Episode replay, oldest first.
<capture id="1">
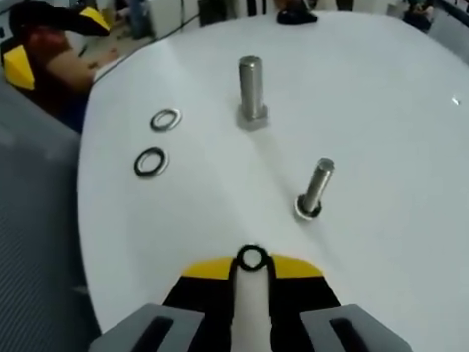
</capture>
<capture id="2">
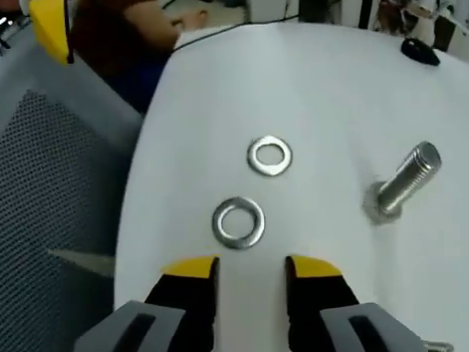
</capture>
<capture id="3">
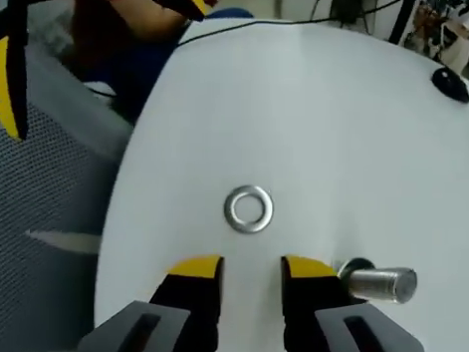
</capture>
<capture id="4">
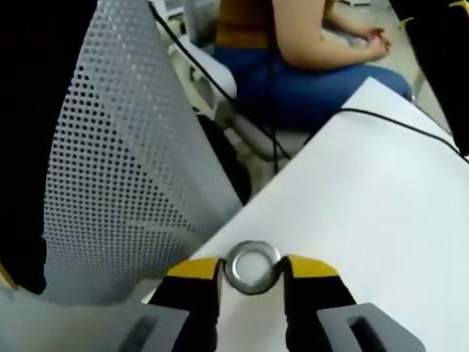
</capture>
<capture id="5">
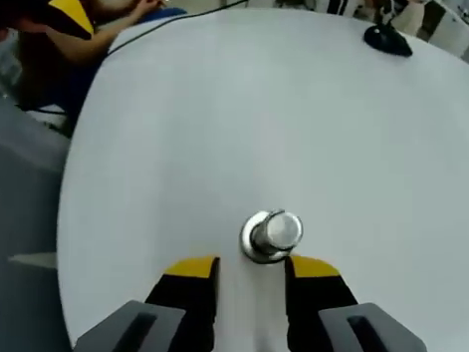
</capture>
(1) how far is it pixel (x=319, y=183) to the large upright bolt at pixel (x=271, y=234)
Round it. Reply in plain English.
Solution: It comes to 4 inches.
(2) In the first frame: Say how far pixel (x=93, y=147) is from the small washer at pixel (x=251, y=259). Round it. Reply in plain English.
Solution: Estimated: 9 inches.
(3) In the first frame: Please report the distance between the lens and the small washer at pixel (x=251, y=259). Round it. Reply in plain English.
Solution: It's roughly 5 inches from the lens.
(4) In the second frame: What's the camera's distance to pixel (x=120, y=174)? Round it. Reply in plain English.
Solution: 8 inches, roughly.
